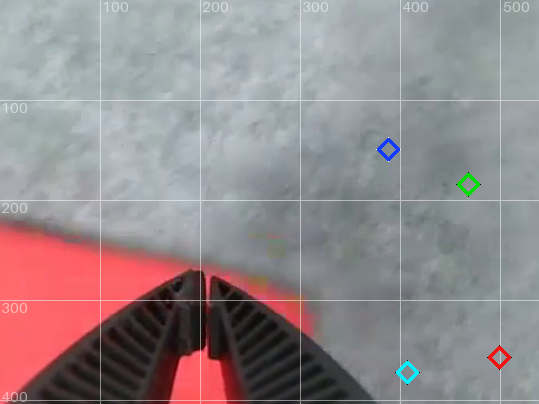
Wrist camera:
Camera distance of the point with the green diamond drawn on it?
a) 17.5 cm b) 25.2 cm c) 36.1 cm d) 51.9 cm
a) 17.5 cm
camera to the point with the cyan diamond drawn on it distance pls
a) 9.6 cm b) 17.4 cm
b) 17.4 cm
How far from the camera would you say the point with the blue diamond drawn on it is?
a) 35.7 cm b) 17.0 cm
b) 17.0 cm
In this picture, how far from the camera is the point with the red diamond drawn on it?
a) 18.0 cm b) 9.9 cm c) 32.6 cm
a) 18.0 cm
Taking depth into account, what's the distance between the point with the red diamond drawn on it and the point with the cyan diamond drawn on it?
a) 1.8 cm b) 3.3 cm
b) 3.3 cm
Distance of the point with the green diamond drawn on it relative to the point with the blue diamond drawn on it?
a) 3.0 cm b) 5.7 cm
a) 3.0 cm
